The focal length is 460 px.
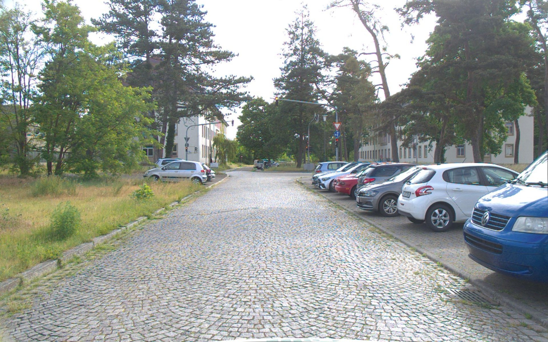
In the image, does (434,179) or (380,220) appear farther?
(380,220)

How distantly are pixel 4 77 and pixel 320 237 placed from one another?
81.5ft

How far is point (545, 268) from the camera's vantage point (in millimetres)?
5056

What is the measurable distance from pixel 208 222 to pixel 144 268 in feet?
16.3

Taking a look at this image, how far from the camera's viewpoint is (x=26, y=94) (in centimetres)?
2499

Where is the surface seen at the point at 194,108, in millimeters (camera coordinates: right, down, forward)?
(-8728, -5913, 47909)

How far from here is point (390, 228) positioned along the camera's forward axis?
35.9ft

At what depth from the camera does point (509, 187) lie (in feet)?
20.4

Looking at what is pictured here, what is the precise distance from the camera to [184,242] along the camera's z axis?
28.7 feet

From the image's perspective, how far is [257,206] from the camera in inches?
606

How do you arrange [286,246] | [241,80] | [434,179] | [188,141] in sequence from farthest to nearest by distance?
1. [188,141]
2. [241,80]
3. [434,179]
4. [286,246]

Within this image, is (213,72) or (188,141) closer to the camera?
(213,72)

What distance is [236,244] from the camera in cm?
851

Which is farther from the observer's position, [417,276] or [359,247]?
[359,247]

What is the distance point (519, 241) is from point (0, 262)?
6722 mm

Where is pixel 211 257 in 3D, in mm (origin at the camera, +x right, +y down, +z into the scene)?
(-1054, 1347, 7261)

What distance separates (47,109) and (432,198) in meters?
20.5

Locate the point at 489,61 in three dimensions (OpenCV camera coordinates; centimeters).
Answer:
(1256, -606, 2742)

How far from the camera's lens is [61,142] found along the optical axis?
25.1m

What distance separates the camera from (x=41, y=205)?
14.8m

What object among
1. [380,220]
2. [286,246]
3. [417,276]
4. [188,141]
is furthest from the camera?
[188,141]

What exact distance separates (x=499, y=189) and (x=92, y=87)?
73.0 feet

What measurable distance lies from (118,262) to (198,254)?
1242 mm
